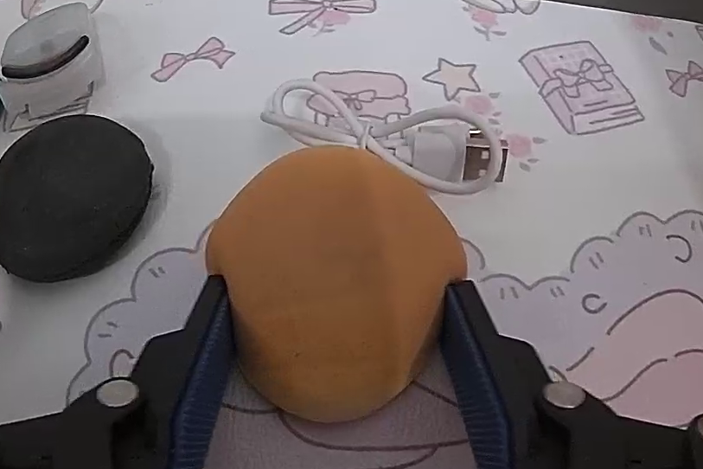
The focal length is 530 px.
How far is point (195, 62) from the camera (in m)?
0.18
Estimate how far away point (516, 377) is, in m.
0.08
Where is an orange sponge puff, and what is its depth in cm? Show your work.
Position in the image: (335, 256)
Endpoints: (233, 199), (423, 360)
Size in the image = √((423 − 233)² + (360 − 199)²) = 249 px
True size ≈ 5.5 cm
Distance from the camera = focal length × true size / size in the image = 530 × 5.5 / 249 = 11.7 cm
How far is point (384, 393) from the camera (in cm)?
10.6
